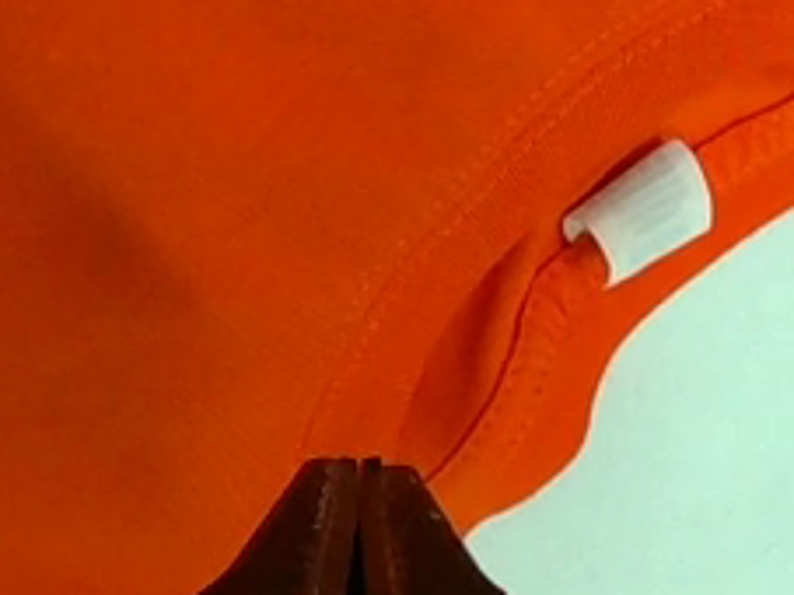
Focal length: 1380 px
The width of the small white label is 1.7cm.
Measured from the camera, the small white label is 25.1cm away.
